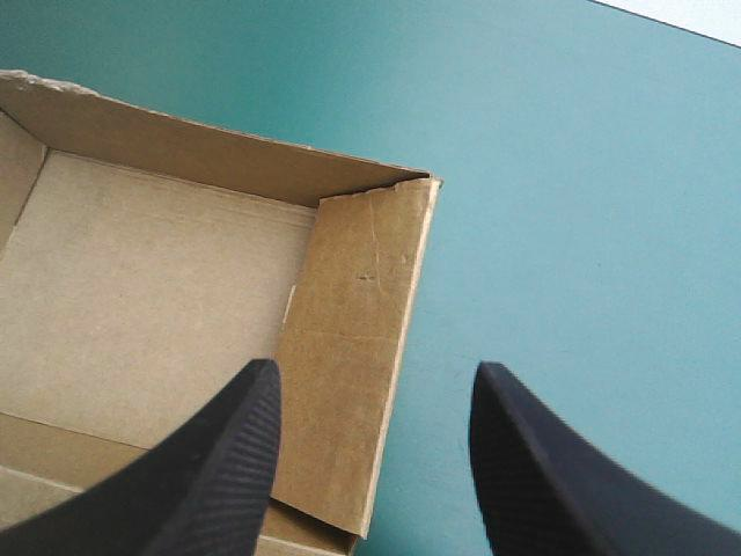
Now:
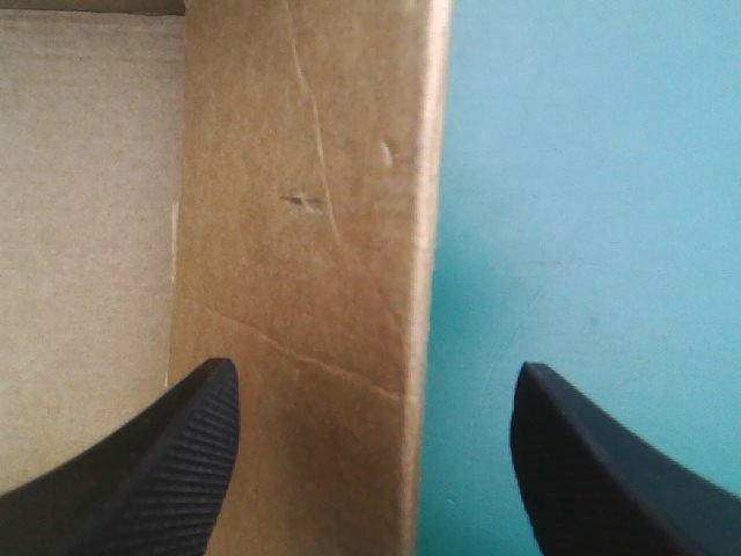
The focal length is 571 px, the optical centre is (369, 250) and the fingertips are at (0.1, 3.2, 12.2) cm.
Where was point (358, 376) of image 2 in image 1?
[380, 337]
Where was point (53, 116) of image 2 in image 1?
[229, 239]
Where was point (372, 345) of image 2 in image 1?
[388, 324]
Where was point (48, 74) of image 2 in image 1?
[232, 219]
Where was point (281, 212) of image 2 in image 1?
[355, 283]
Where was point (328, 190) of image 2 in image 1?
[378, 273]
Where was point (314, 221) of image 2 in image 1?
[370, 285]
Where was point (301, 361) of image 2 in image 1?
[355, 339]
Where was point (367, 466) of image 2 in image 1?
[380, 368]
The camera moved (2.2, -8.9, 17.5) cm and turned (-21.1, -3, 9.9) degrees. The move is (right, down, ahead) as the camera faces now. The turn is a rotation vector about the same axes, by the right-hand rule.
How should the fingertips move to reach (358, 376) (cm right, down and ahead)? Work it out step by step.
In image 1: (380, 337)
Lens distortion: small
Without the rotation = (380, 337) rotated by (21.1, 3, -9.9) degrees = (407, 119)
Parallax in y = 119 - 376 = -257 px
Pixels from centre = 119 - 250 = -131 px
Depth = (focal length * move down - pixels from centre * move ahead) / parallax = (571 * (-8.9) - (-131) * 17.5) / (-257) = (-5081.9 - (-2292.5)) / (-257) = -2789.4 / (-257) = 10.9 cm
Right of the camera = (x - centre x) * depth / focal length = (358 - 369) * 10.9 / 571 = -0.2 cm
Down from the camera = (y - centre y) * depth / focal length = (376 - 250) * 10.9 / 571 = 2.4 cm
Offset = (right, down, depth) - fingertips = (-0.2, 2.4, 10.9) - (0.1, 3.2, 12.2) = (-0.3, -0.8, -1.3) cm
Between the fingers? maybe
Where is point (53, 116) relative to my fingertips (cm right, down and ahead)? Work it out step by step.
In image 1: (229, 239)
Lens distortion: small
Without the rotation = (229, 239) rotated by (21.1, 3, -9.9) degrees = (233, 44)
Parallax in x = 233 - 53 = 180 px
Pixels from centre = 233 - 369 = -136 px
Depth = (focal length * move right - pixels from centre * move ahead) / parallax = (571 * 2.2 - (-136) * 17.5) / 180 = (1256.2 - (-2380)) / 180 = 3636.2 / 180 = 20.2 cm
Right of the camera ~ -11.0 cm
Down from the camera ~ -4.7 cm
Offset = (right, down, depth) - fingertips = (-11.0, -4.7, 20.2) - (0.1, 3.2, 12.2) = (-11.1, -7.9, 8.0) cm
Between the fingers? no
